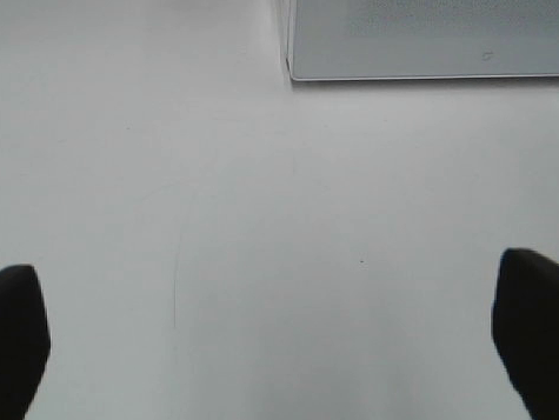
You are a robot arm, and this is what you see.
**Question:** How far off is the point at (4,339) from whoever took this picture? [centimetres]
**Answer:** 10.2 cm

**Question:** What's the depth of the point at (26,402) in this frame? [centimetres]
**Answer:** 11.3 cm

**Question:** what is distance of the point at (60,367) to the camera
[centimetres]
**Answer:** 35.7 cm

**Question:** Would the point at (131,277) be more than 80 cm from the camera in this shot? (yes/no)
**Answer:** No

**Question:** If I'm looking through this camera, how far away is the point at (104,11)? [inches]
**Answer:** 22.9 in

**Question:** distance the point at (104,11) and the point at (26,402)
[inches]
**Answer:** 21.3 in

